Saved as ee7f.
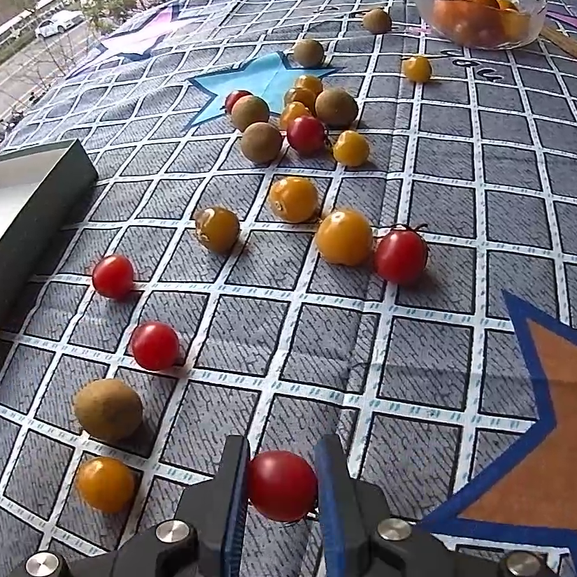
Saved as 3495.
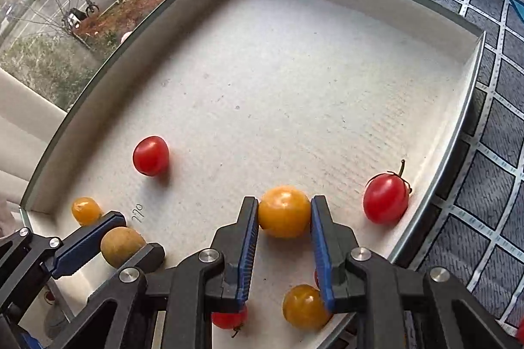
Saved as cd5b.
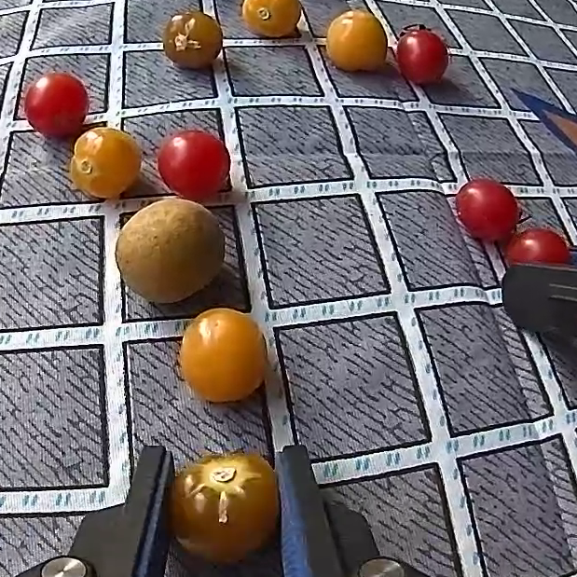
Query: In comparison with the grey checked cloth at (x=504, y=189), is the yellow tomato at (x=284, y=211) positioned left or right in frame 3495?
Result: Left
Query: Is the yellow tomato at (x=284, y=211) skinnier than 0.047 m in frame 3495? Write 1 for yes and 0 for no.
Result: 1
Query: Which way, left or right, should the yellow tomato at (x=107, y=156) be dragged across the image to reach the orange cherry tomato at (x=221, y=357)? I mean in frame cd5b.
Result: Right
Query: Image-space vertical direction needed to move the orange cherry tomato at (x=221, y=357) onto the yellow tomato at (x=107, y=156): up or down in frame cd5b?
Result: Up
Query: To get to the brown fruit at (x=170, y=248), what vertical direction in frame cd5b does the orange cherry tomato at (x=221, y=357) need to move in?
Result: Up
